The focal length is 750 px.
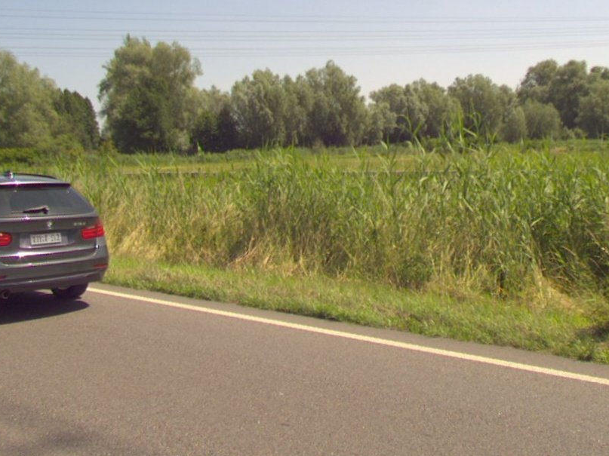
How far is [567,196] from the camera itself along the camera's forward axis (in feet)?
29.9

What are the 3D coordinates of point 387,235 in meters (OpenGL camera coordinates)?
(1.09, -0.09, -10.00)

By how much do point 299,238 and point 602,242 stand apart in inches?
163

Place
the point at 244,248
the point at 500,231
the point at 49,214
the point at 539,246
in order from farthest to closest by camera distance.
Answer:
the point at 244,248 → the point at 500,231 → the point at 539,246 → the point at 49,214

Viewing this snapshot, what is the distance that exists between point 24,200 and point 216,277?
370cm

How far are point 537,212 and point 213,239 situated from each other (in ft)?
16.1

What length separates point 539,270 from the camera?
852 centimetres

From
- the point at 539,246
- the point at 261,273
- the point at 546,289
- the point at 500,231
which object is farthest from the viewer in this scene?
the point at 261,273

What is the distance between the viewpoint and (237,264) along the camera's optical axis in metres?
10.9

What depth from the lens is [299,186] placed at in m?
10.8

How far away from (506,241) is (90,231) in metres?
4.82

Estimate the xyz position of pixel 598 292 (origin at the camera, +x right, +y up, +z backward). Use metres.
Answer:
(3.29, -0.70, -8.53)

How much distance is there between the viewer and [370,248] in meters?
10.8

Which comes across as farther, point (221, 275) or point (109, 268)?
point (221, 275)

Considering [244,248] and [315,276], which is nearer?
[315,276]

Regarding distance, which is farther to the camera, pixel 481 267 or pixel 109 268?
pixel 481 267

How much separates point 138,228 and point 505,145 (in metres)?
5.67

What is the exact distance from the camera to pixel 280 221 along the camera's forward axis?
11521mm

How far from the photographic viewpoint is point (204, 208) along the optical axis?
516 inches

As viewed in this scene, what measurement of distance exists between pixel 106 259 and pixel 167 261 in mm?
587

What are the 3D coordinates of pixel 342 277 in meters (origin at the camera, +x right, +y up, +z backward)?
(0.52, -0.64, -10.21)

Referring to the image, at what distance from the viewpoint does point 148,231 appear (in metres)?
6.89

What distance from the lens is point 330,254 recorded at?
10.9m
